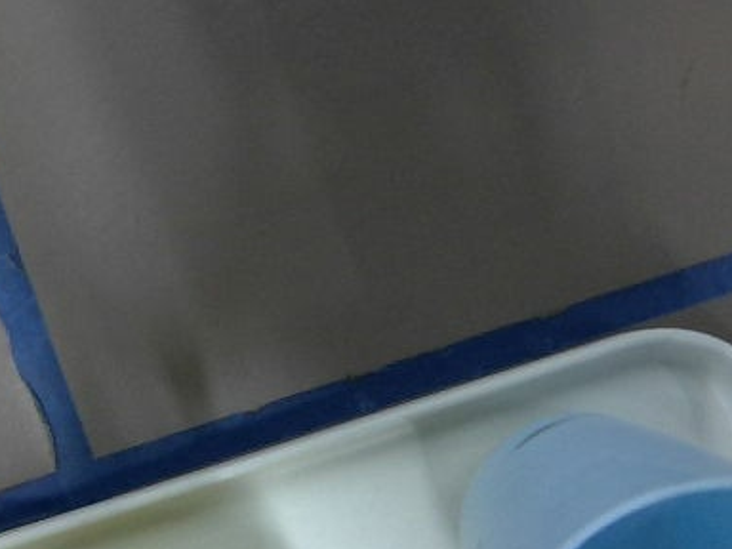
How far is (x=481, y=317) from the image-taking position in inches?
8.58

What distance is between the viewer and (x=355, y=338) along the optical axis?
0.216 meters

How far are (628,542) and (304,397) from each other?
0.292ft

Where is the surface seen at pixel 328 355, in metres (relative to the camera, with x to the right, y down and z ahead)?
(-0.009, 0.020, 0.216)

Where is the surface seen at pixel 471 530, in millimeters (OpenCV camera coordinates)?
(24, 59, 203)

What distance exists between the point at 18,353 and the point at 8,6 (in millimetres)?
80

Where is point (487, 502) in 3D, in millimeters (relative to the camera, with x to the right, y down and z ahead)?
(28, 53, 204)

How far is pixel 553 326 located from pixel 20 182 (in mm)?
132

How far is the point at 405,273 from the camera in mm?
215

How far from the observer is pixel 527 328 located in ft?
0.719

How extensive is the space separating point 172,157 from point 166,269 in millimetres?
27

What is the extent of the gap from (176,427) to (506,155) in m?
0.104

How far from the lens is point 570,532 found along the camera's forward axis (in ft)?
0.505

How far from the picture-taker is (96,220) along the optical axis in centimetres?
20.9

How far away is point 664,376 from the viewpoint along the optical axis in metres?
0.218

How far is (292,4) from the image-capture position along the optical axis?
8.17 inches

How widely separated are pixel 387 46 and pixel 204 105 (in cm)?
4.5

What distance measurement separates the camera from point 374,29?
0.209m
